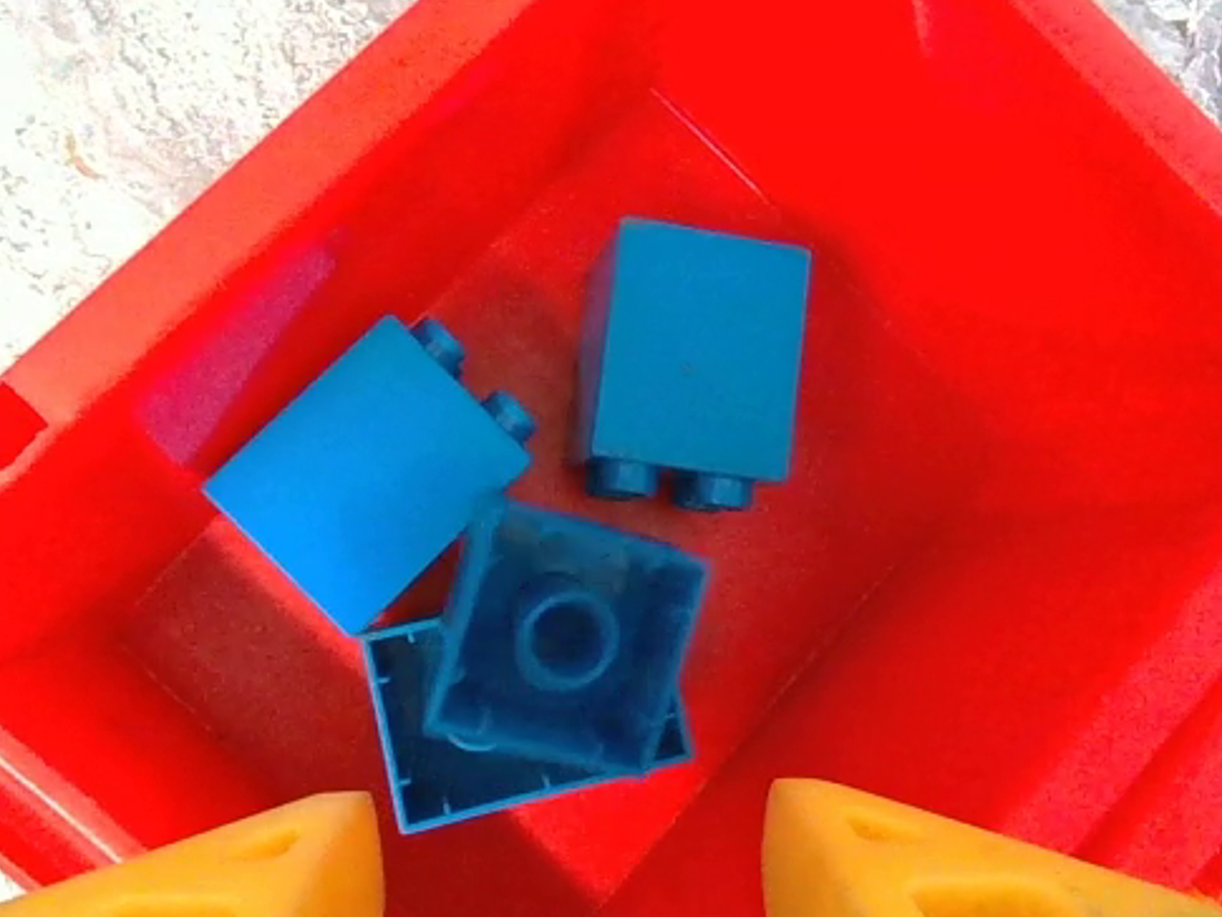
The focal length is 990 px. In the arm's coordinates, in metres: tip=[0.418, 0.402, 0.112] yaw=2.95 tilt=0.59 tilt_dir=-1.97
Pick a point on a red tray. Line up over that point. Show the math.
Red tray: pixel (1014, 185)
Where the gripper would land: (527, 755)
Error right in the image ≈ 0.068 m
Error up in the image ≈ 0.077 m
Image right, in the arm's axes = (cos(yaw), sin(yaw)) = (cos(2.95), sin(2.95)) = (-0.982, 0.190)
Image up, in the arm's axes = (-sin(yaw), cos(yaw)) = (-0.190, -0.982)
Move = error right * image right + error up * image up = 0.068 * (-0.982, 0.190) + 0.077 * (-0.190, -0.982) = (-0.081, -0.063) m
Target = tip + move = (0.418, 0.402) + (-0.081, -0.063) = (0.337, 0.339) m
Length of the move = sqrt((-0.081)^2 + (-0.063)^2) = 0.103 m
Lined up before moving (within 0.02 m)? 0.103 >= 0.02, so no
